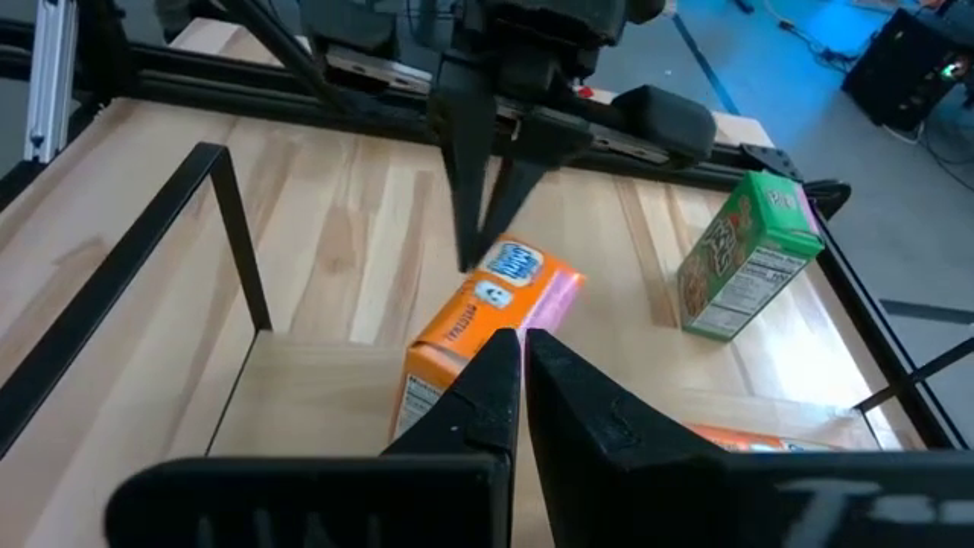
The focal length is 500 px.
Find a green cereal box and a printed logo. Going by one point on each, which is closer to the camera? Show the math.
Green cereal box: at (758, 244), depth ≈ 33.7 cm
Printed logo: at (515, 261), depth ≈ 20.0 cm
Compare the depths: 20.0 < 33.7
Closer to the camera: printed logo
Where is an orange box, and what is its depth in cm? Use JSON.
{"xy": [515, 294], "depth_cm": 18.9}
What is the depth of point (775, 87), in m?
2.97
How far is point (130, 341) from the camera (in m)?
0.32
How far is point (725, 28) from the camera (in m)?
3.54
